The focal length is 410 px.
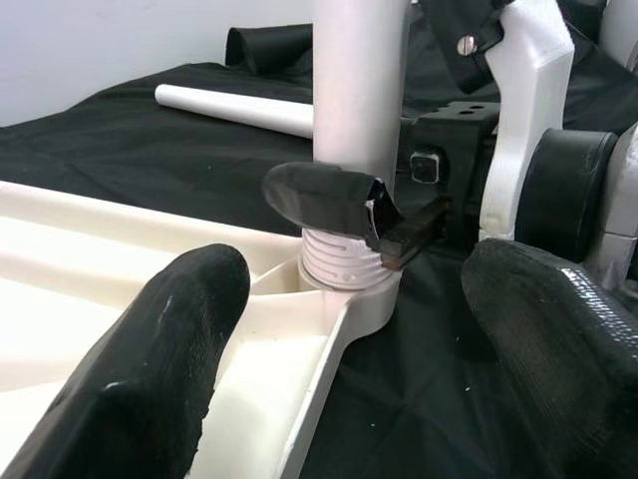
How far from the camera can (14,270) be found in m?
0.21

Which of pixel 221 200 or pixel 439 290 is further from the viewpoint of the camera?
pixel 221 200

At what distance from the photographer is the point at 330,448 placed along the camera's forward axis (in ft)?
0.54

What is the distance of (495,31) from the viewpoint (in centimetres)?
11.6

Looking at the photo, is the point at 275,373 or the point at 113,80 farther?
the point at 113,80

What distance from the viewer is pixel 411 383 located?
18.9 centimetres

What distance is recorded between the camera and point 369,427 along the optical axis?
0.17m

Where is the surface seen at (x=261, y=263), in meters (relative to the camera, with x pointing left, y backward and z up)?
(0.033, -0.212, -0.013)

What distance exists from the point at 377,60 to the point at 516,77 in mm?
48

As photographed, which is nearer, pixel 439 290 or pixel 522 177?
pixel 522 177

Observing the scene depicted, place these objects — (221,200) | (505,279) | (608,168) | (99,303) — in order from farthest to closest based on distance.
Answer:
(221,200)
(99,303)
(608,168)
(505,279)

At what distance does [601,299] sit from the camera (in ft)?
0.21

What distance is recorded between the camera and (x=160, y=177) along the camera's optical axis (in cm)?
33.3

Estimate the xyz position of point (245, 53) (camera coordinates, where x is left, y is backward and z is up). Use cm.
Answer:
(10.1, -51.8, 23.7)

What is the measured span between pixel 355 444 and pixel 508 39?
0.15m

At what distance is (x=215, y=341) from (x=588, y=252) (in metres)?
0.12

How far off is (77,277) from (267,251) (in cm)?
9.7

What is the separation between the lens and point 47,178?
1.060 ft

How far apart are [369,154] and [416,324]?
10.1cm

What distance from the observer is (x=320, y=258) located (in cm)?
17.6

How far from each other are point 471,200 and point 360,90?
57 mm

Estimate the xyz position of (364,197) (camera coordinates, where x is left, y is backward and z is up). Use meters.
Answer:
(-0.013, -0.137, 0.014)

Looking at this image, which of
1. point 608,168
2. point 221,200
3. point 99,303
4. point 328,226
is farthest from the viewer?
point 221,200
